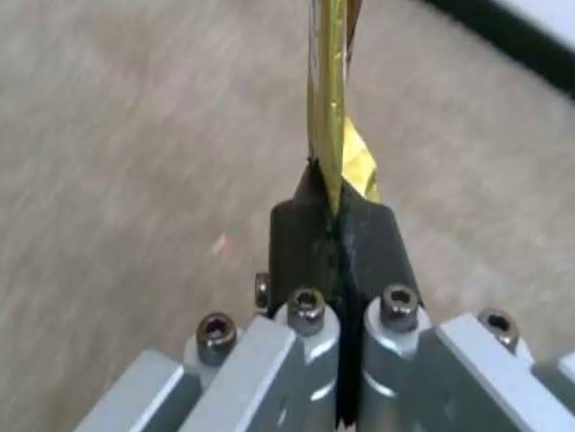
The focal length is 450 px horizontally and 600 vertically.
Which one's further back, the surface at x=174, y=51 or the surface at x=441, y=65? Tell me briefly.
The surface at x=441, y=65 is the farther one.
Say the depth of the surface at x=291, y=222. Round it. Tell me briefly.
The surface at x=291, y=222 sits about 12cm away.
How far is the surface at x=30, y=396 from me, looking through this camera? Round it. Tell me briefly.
I'd estimate 19cm.
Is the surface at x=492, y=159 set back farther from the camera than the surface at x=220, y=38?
yes
